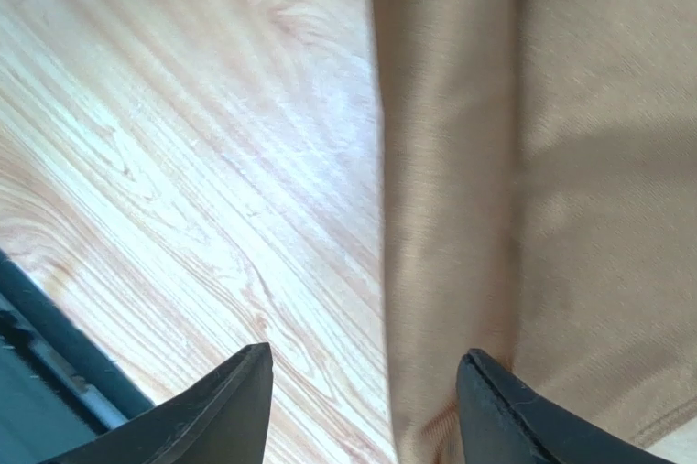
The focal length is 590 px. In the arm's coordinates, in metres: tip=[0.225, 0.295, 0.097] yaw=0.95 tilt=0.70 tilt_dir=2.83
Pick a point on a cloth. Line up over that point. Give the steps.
Cloth: pixel (661, 209)
Spot straight below the gripper: (418, 288)
Error right in the picture ≈ 0.083 m
Error up in the picture ≈ 0.032 m
Picture right, in the arm's axes = (cos(yaw), sin(yaw)) = (cos(0.95), sin(0.95)) = (0.582, 0.813)
Picture up, in the arm's axes = (-sin(yaw), cos(yaw)) = (-0.813, 0.582)
Move = error right × picture right + error up × picture up = 0.083 × (0.582, 0.813) + 0.032 × (-0.813, 0.582) = (0.022, 0.086) m
New position = tip + move = (0.225, 0.295) + (0.022, 0.086) = (0.247, 0.381) m
Distance to move = √(0.022² + 0.086²) = 0.089 m
Lined up to begin with (within 0.02 m)? 0.089 ≥ 0.02, so no
